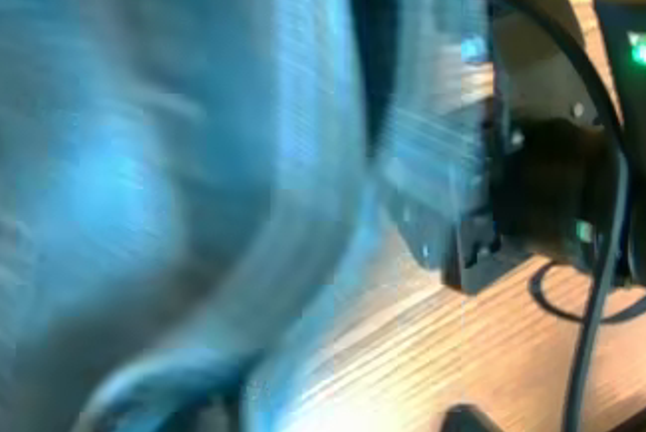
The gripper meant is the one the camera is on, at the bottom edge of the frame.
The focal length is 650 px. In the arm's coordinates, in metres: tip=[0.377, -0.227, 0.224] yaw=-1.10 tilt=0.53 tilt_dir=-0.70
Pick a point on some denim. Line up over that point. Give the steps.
Denim: at (66, 106)
Spot straight below the gripper: (96, 160)
Gap right in the picture: about -0.010 m
Gap up in the picture: about 0.023 m
Picture right, in the arm's axes = (cos(yaw), sin(yaw)) = (cos(-1.10), sin(-1.10)) = (0.454, -0.891)
Picture up, in the arm's axes = (-sin(yaw), cos(yaw)) = (0.891, 0.454)
Move = gap right * picture right + gap up * picture up = -0.010 * (0.454, -0.891) + 0.023 * (0.891, 0.454) = (0.016, 0.019) m
Goal = tip + move = (0.377, -0.227) + (0.016, 0.019) = (0.393, -0.208) m
Length of the move = sqrt(0.016^2 + 0.019^2) = 0.025 m
Lined up already (within 0.02 m)? 0.025 >= 0.02, so no
